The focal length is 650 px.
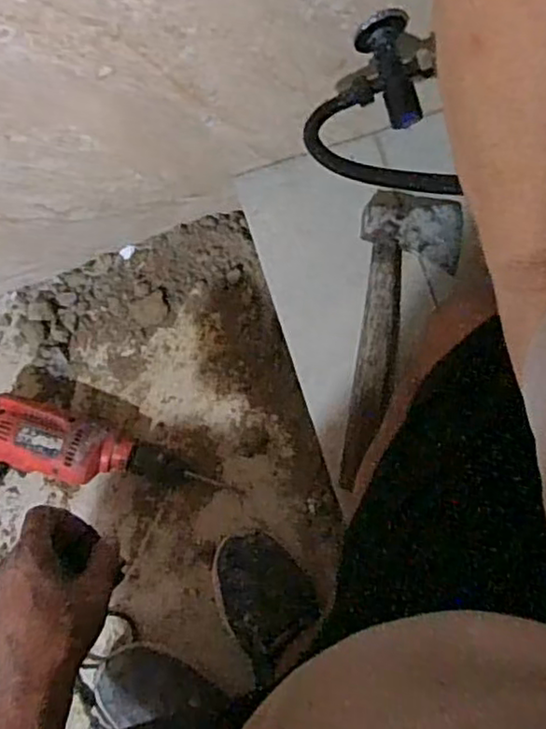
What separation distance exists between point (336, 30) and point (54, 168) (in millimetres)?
285

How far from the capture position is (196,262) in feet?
2.75

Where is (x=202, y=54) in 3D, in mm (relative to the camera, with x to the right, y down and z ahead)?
(-57, -248, 523)

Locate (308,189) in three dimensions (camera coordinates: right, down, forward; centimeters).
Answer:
(4.0, -19.8, 73.6)

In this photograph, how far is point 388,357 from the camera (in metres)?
0.70

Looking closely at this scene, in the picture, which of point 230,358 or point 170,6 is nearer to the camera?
point 170,6

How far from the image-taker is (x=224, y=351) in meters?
0.84

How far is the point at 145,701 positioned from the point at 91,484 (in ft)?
0.87

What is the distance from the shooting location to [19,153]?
57.5 cm

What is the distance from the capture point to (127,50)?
489 millimetres

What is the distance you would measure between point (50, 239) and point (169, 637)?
496 millimetres

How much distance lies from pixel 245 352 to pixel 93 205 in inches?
10.01

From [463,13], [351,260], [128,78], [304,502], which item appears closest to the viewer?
[463,13]

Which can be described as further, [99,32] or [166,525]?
[166,525]

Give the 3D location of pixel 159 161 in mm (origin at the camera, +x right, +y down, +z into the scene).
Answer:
(-116, -208, 667)

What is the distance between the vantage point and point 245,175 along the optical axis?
74.0 centimetres

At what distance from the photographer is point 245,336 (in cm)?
83.1

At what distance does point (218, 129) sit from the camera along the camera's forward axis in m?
0.64

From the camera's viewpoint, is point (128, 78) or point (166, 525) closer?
point (128, 78)

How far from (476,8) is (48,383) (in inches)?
28.09

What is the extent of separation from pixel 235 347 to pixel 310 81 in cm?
33.9

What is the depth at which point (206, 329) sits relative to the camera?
2.760ft

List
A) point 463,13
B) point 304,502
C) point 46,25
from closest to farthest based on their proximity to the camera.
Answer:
point 463,13, point 46,25, point 304,502
